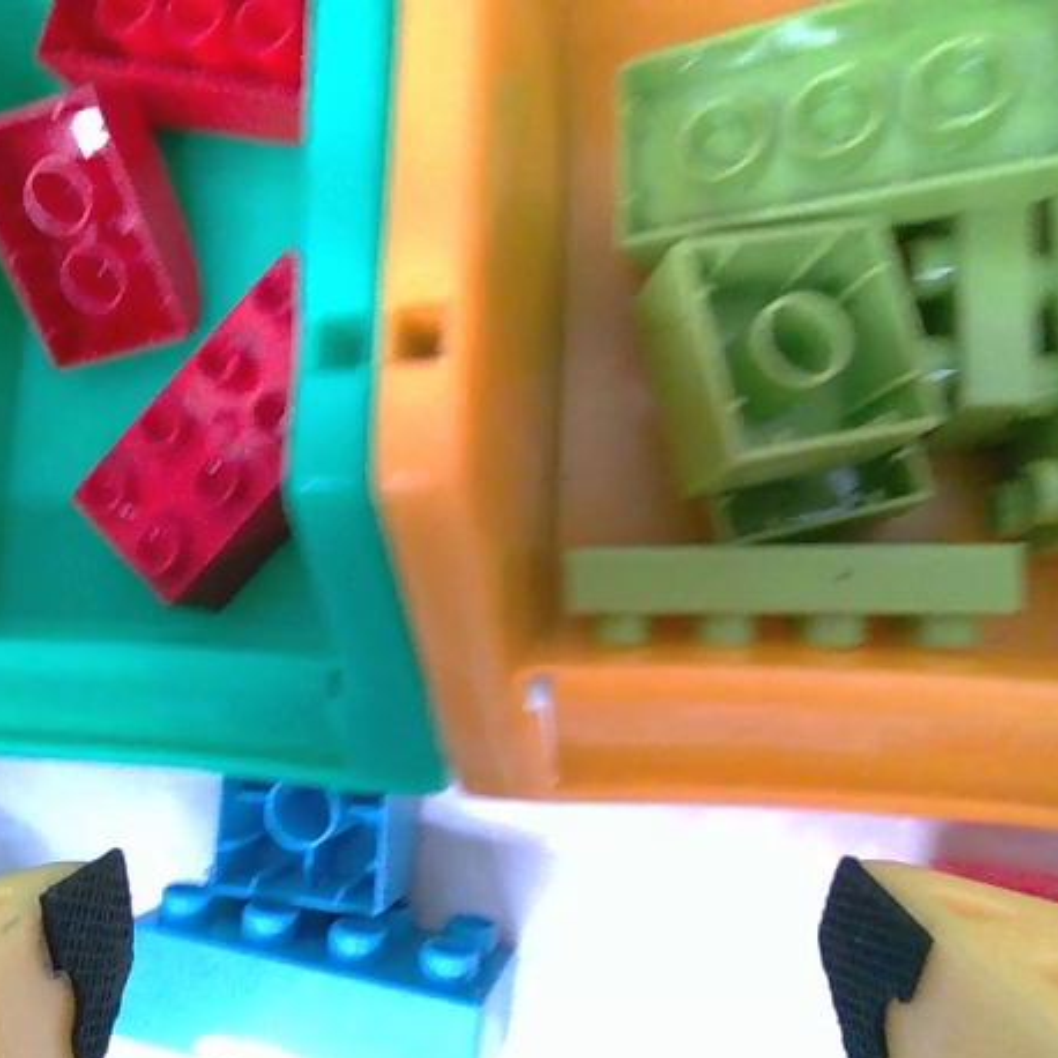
If the two vertical halves of the frame changed places, would the red lego at (63, 174) be found to the right of the centre line?
yes
Suppose two grippers wait at opposite side edges of the image. Which one, left or right, has the longer reach to the lime green lego at (906, 109)?
left
Which way would a fan aimed from the red lego at (63, 174) at the lime green lego at (906, 109) push the air, left or right as seen by the camera?
right
